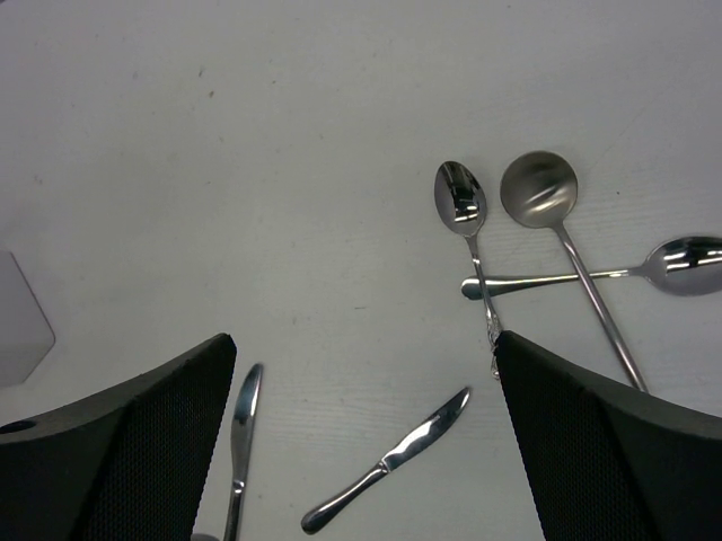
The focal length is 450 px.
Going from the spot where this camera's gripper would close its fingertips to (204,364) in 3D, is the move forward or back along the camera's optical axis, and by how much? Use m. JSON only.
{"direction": "back", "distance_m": 0.028}

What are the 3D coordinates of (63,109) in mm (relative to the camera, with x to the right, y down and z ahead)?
(-349, -191, 499)

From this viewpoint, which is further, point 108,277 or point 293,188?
point 108,277

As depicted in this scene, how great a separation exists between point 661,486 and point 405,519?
31.6cm

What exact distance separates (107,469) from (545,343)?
28.2cm

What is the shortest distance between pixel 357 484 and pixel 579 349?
0.20m

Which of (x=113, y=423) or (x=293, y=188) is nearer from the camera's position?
(x=113, y=423)

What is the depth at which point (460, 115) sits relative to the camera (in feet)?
1.07

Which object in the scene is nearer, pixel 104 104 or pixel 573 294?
pixel 573 294

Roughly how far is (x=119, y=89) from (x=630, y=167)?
48.8cm

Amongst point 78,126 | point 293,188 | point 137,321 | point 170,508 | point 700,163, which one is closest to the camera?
point 170,508

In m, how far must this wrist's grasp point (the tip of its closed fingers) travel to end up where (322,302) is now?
0.22

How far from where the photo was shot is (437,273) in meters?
0.33

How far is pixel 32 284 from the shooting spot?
0.52 metres

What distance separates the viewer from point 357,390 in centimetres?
35.6

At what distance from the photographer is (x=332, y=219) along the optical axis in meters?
0.37

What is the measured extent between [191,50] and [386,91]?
0.22 meters

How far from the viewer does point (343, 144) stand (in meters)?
0.36

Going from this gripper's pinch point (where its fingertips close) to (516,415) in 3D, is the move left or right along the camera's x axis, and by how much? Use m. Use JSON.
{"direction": "right", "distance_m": 0.044}

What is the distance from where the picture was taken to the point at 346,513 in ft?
1.18

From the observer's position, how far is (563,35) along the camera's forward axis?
11.88 inches

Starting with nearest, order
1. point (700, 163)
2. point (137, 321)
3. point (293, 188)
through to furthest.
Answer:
1. point (700, 163)
2. point (293, 188)
3. point (137, 321)

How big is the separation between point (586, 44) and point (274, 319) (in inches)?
12.35

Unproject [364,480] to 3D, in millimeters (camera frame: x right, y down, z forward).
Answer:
(-4, 162, 352)

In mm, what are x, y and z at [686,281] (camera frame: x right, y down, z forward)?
(187, 2, 259)

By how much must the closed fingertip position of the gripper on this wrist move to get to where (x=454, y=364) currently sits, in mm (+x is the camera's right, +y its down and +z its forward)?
(63, 47, 178)

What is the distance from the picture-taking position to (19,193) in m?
0.53
